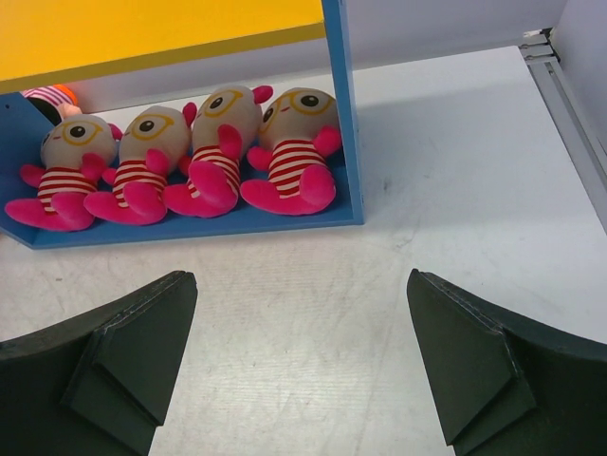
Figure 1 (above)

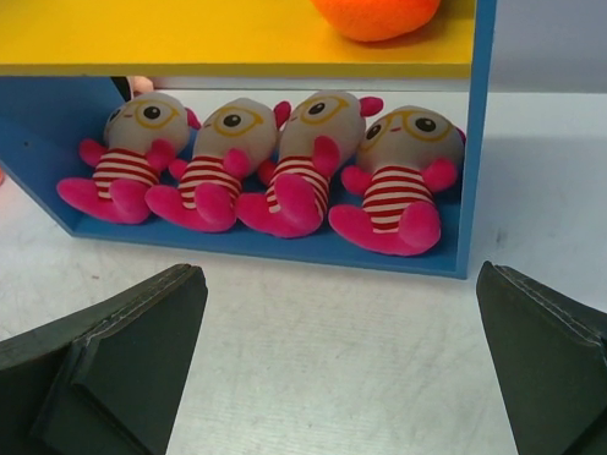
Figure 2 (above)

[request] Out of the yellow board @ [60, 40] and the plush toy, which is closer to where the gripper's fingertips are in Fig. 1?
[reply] the yellow board
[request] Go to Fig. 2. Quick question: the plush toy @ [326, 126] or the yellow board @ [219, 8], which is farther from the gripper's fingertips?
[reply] the plush toy
